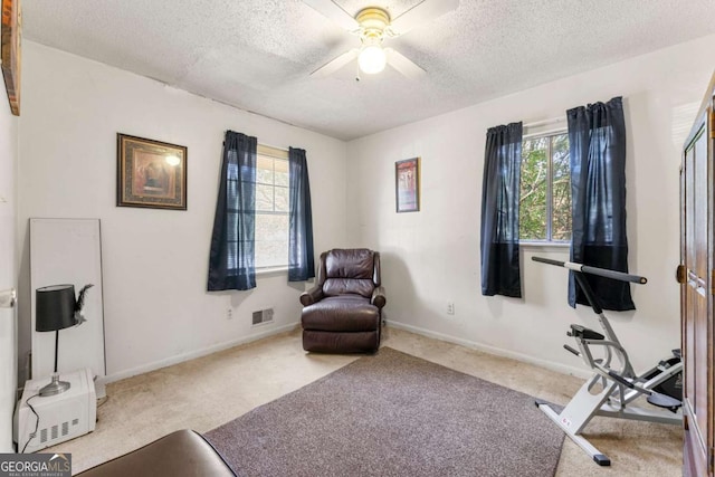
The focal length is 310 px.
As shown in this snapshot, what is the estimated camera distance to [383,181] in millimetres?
4090

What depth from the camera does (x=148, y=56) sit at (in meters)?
2.37

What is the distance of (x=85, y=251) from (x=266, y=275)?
166 cm

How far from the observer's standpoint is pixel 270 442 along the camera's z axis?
1804 mm

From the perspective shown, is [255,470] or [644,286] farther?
[644,286]

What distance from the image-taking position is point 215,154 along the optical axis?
3182mm

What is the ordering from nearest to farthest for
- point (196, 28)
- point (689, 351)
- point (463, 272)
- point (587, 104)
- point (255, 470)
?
point (689, 351) < point (255, 470) < point (196, 28) < point (587, 104) < point (463, 272)

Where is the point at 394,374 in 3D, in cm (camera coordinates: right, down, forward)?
(32, 117, 268)

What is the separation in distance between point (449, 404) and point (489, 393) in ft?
1.23

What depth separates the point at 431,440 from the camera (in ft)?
6.02

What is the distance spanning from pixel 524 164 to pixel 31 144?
3.96m

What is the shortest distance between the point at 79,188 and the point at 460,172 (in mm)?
3393

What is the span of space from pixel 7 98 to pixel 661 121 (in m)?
3.80

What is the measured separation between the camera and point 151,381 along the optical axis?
253cm

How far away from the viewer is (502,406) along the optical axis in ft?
7.15

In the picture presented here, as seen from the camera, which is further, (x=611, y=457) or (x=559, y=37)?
(x=559, y=37)

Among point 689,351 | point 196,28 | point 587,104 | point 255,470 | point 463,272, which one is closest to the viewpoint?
point 689,351

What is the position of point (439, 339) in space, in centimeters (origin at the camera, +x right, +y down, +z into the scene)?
(93, 114, 355)

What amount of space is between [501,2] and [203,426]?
312cm

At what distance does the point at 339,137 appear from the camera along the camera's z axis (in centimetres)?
440

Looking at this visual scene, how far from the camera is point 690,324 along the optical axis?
130cm

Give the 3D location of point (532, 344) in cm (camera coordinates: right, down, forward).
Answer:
(163, 99, 290)

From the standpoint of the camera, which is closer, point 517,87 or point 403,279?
point 517,87
